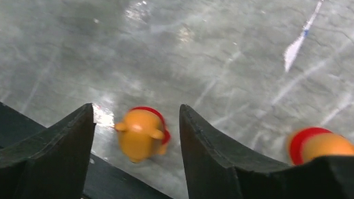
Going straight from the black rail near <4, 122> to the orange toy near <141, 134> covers 12 cm.
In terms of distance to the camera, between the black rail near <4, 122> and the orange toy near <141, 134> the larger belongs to the black rail.
